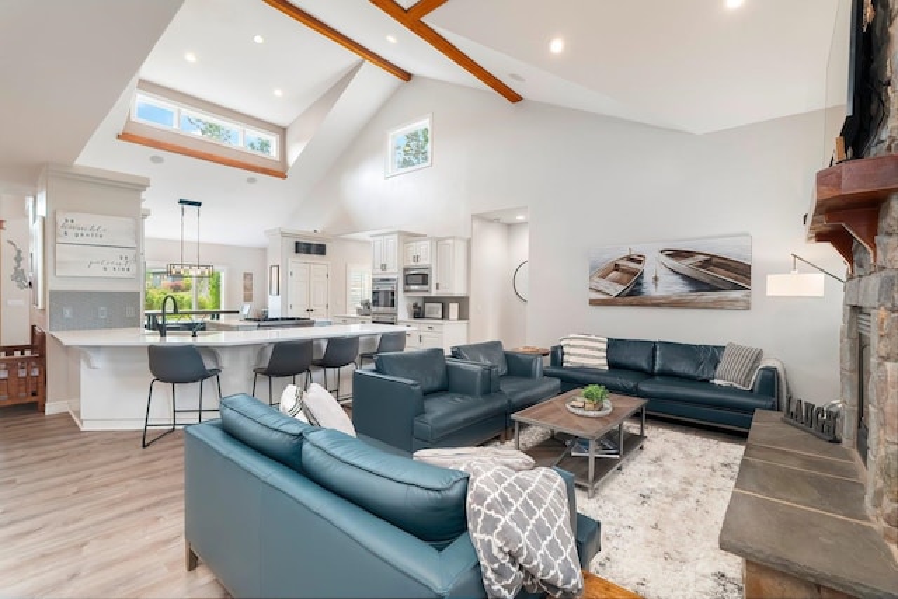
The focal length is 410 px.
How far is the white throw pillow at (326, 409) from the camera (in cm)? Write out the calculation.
Endpoints: (310, 383), (354, 436)
Actual size ≈ 33.3 cm
Apparent size = √((354 - 310)² + (436 - 383)²) = 69 px
Depth = focal length × actual size / apparent size = 410 × 33.3 / 69 = 197.9 cm
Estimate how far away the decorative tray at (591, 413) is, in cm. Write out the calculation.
Endpoints: (565, 407), (612, 408)
Actual size ≈ 34.5 cm
Apparent size = √((612 - 565)² + (408 - 407)²) = 47 px
Depth = focal length × actual size / apparent size = 410 × 34.5 / 47 = 301.0 cm
